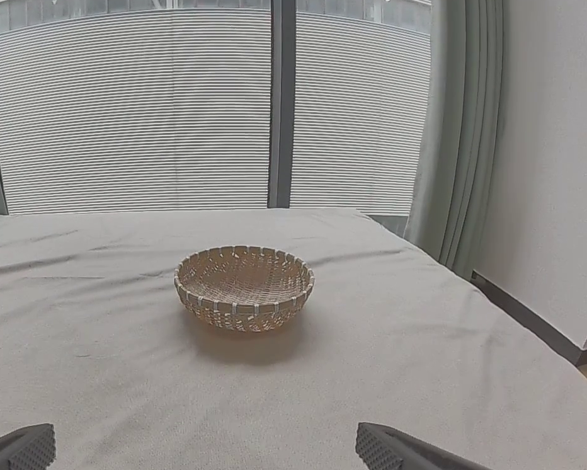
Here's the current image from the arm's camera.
Operator: If you measured from the camera, would point <475, 229> or point <366, 49> be closer?
Robot: point <366, 49>
Operator: Depth order question: does point <407, 234> come after point <311, 113> going away from the camera? Reply YES or NO.
Robot: YES.
Operator: Point <0, 155> — depth in feet? Round it.
Robot: 4
Operator: How much is the distance from point <475, 229> to point <0, 155> in feet? Round it.
Robot: 8
Operator: Checking: how far is point <376, 151> from my camera right now in feet? Round it.
Robot: 5
Operator: the depth at point <247, 65> in feet? Round it.
Robot: 5
Operator: Estimate, in the real 3D scene, the distance from point <247, 65> to point <407, 234>. Report lengths in feet. Round it.
Robot: 4
